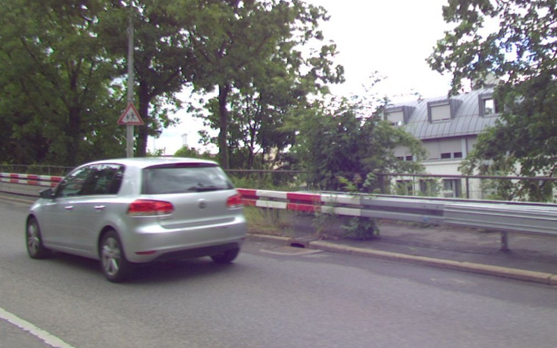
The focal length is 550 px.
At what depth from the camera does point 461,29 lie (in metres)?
18.8

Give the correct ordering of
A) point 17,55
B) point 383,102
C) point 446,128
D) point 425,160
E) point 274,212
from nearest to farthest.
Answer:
point 274,212 < point 383,102 < point 425,160 < point 17,55 < point 446,128

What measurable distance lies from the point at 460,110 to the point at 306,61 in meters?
18.7

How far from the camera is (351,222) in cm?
913

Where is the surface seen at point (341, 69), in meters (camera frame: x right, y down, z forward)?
(3.26, -5.22, 27.98)

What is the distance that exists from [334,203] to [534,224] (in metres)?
3.54

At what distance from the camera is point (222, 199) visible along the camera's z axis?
19.2 ft

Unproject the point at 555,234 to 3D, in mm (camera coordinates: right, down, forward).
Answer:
(3368, 728, 6372)

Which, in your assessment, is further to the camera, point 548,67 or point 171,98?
point 171,98

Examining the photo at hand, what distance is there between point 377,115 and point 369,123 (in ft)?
2.70

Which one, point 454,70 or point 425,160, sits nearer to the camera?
point 425,160

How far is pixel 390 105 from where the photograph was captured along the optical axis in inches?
448

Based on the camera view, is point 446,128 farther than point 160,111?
Yes

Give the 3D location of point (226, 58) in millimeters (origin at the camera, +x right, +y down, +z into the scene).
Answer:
(-1725, -3886, 19328)

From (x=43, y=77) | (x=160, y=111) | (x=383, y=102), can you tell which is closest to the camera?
(x=383, y=102)

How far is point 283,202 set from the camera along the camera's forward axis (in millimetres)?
6341

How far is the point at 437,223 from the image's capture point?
7766 millimetres

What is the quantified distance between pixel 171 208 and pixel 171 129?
2654 centimetres

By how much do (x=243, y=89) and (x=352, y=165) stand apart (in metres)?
7.07

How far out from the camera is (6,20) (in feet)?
82.8

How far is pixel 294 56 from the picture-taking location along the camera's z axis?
89.9ft

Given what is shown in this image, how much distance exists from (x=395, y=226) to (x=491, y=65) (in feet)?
38.4

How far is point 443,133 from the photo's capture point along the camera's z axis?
42.8 m
